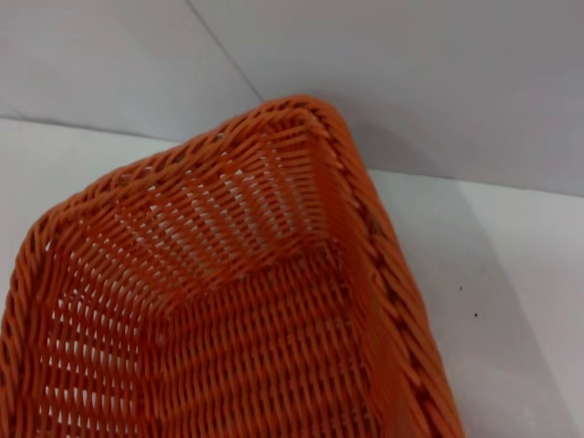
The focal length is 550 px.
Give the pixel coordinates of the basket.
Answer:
(236, 301)

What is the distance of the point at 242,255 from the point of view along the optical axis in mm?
375

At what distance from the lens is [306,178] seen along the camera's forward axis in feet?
1.09

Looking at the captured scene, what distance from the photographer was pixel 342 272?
34.5 centimetres

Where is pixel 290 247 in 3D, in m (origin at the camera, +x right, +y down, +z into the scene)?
(-0.005, 0.018, 0.370)

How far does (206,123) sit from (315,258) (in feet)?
0.47

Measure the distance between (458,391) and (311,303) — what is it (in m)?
0.10

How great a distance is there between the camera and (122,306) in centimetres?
36.9

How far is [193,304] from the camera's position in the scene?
38.6 centimetres

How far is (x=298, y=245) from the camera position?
14.50 inches

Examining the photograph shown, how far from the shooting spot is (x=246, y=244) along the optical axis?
1.211 ft

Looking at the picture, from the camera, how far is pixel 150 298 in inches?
15.01

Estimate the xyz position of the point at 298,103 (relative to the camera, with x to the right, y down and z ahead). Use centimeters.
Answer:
(0.0, -6.5, 30.7)
